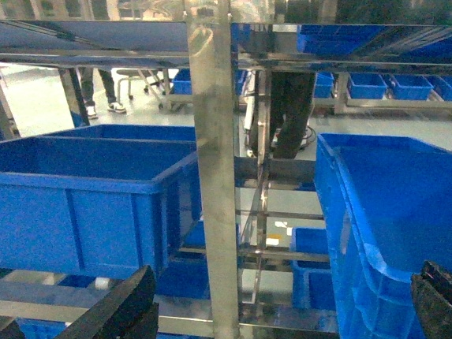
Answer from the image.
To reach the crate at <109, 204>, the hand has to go left.
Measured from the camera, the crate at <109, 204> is 46.3 centimeters away.
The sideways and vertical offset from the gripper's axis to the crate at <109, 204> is 22.4 centimeters left and 17.5 centimeters down.
